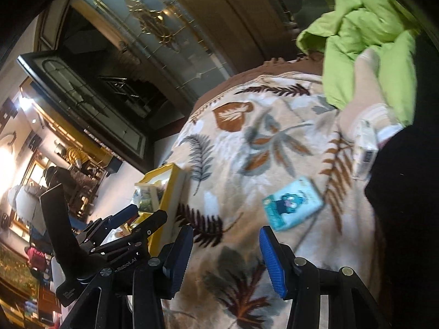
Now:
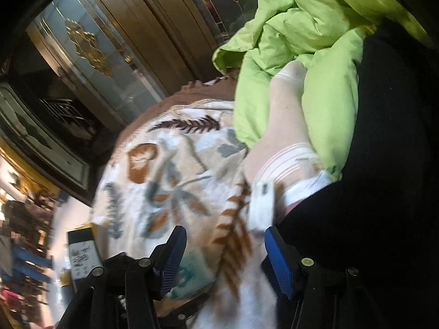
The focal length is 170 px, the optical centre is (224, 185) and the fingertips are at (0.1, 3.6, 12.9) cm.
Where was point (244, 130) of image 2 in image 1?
[334, 96]
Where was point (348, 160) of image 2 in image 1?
[414, 116]
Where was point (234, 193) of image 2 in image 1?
[334, 137]
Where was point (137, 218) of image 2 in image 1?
[234, 157]
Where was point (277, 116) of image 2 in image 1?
[363, 84]
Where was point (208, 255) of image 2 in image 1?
[315, 185]
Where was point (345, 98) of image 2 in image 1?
[408, 76]
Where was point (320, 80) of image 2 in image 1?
[391, 63]
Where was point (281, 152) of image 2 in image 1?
[371, 107]
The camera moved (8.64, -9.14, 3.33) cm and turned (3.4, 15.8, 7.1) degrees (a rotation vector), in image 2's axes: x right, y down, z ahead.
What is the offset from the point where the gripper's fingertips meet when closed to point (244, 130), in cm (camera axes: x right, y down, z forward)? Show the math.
Same point in image 1: (334, 96)
Lens distortion: too large to triangulate
Depth ≈ 28.3 cm
Right of the camera ≈ 3.6 cm
Down from the camera ≈ -9.4 cm
Offset = (right, down, depth) - fingertips = (3.6, -9.4, 28.3) - (0.1, 3.6, 12.9) = (3.5, -13.0, 15.4) cm
Between the fingers? no
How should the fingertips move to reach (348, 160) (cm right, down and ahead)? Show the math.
Same point in image 1: (414, 116)
Lens distortion: too large to triangulate
Depth ≈ 14.4 cm
Right of the camera ≈ 13.2 cm
Down from the camera ≈ -2.6 cm
Offset = (right, down, depth) - fingertips = (13.2, -2.6, 14.4) - (0.1, 3.6, 12.9) = (13.1, -6.2, 1.5) cm
Between the fingers? no
